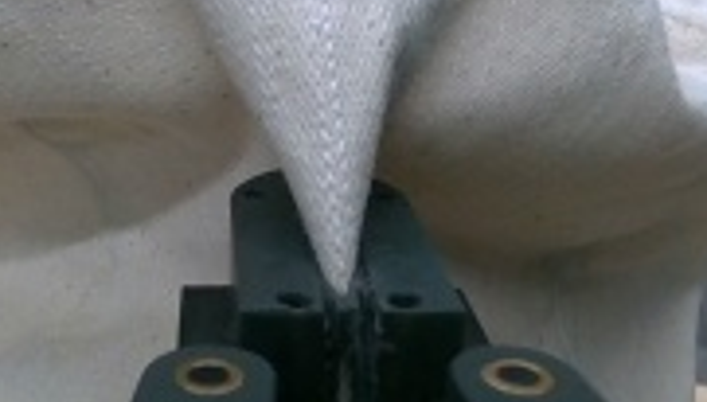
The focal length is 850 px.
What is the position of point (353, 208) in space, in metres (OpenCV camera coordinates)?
(0.000, 0.001, 0.093)

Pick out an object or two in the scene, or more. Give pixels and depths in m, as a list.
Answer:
- hat (330,72): 0.093 m

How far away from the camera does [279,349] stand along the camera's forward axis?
8.0cm

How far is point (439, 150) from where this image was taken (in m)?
0.115

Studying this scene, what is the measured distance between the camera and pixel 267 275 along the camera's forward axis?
0.086m

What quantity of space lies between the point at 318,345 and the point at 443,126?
0.133 feet

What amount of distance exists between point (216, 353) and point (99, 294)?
0.061 metres

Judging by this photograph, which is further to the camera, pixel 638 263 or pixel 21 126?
pixel 638 263

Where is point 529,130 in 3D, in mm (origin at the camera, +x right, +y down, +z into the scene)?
(22, -9, 113)

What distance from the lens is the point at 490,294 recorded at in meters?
0.140

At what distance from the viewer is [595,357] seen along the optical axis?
147 millimetres

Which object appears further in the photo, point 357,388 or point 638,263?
point 638,263

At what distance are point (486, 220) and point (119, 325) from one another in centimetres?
5.7

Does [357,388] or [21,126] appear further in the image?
[21,126]

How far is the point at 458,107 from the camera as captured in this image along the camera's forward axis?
11.0cm

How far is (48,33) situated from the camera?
10.9cm

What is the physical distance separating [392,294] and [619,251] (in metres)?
0.077

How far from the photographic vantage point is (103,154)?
4.95 inches
